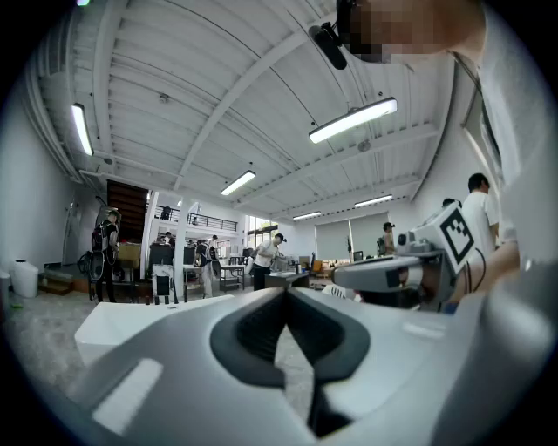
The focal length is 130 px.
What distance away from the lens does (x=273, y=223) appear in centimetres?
544.3

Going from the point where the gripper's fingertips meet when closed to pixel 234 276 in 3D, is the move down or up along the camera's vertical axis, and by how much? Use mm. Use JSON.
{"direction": "down", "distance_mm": 1663}

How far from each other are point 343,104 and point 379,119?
2.209 feet

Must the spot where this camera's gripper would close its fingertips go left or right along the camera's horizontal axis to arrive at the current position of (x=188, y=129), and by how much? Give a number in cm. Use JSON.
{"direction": "left", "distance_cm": 139.9}

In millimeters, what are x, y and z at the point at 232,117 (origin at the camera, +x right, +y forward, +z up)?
(-677, 1438, 1403)

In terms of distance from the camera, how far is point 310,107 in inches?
53.47

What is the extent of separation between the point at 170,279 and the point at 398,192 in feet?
22.56

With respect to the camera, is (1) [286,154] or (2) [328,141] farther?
(1) [286,154]

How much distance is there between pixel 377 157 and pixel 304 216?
3059 mm

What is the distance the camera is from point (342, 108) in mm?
1324

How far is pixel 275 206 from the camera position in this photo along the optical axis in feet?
15.70

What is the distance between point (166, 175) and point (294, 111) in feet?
10.12

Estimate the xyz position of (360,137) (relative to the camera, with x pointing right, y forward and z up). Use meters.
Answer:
(1.153, 1.585, 1.243)

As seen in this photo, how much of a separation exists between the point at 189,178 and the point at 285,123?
8.283 ft

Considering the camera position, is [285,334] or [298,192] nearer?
[285,334]

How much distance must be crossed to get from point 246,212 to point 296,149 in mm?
2942

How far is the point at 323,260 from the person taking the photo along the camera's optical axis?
214.71 inches

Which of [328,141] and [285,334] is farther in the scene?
[328,141]

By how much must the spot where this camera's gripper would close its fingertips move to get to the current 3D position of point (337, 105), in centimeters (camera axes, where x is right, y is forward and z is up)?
(70.2, 118.4, 153.8)

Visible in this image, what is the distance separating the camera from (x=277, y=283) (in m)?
1.98

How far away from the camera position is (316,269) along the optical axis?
16.992ft

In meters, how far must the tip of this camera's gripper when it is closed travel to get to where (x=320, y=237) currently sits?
5.70

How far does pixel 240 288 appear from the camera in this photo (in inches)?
145.33

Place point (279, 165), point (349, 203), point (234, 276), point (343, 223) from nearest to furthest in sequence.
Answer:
1. point (279, 165)
2. point (234, 276)
3. point (349, 203)
4. point (343, 223)

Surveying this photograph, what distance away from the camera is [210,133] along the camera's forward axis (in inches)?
64.75

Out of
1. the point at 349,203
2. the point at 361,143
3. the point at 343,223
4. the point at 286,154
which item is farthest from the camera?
the point at 343,223

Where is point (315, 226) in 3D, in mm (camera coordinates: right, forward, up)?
(1398, 5532, -260)
